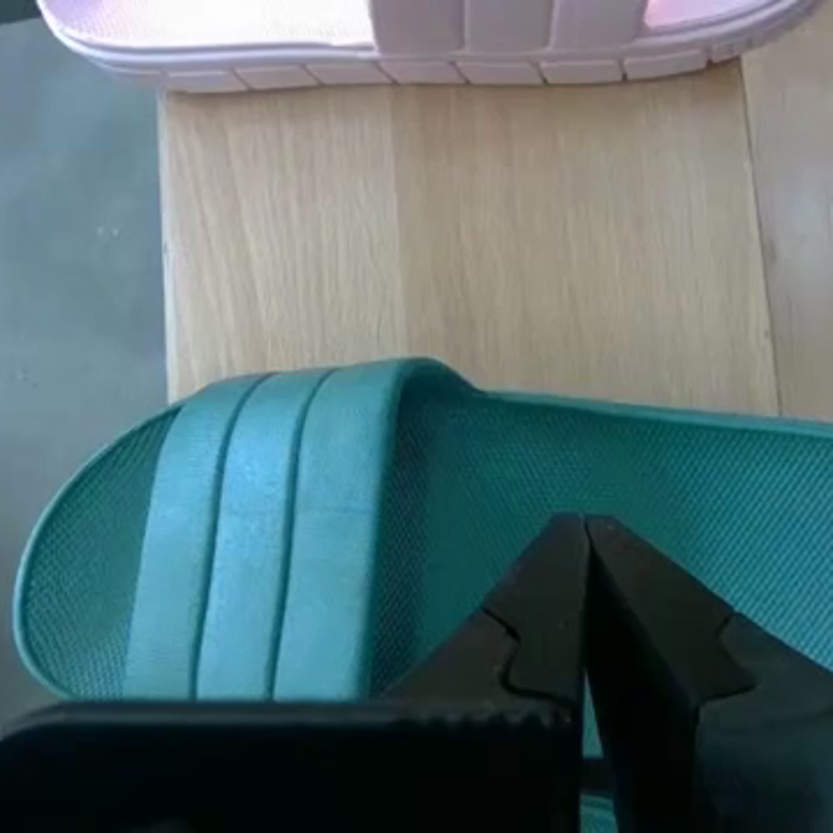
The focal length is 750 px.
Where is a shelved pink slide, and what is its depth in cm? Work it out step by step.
Position in the image: (183, 45)
Edges: (70, 46), (753, 46)
Size in the image = 753 - 70 = 683 px
Real size ≈ 20.2 cm
Depth = focal length × real size / size in the image = 750 × 20.2 / 683 = 22.2 cm
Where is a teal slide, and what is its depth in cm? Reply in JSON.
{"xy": [276, 542], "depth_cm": 16.7}
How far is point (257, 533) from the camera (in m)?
0.170
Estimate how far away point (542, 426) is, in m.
0.188
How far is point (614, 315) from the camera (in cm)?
20.7
